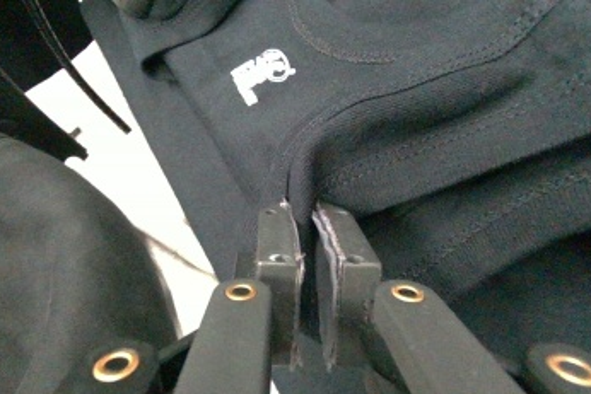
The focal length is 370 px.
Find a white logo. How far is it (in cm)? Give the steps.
Location: (262, 75)
Edge pixels: (237, 90), (287, 60)
Apparent size = sqrt((287 - 237)**2 + (90 - 60)**2) = 58 px
Physical size ~ 2.3 cm
Depth = focal length * physical size / apparent size = 370 * 2.3 / 58 = 14.7 cm
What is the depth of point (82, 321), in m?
0.180
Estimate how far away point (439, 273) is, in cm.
8.7
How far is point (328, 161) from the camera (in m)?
0.097
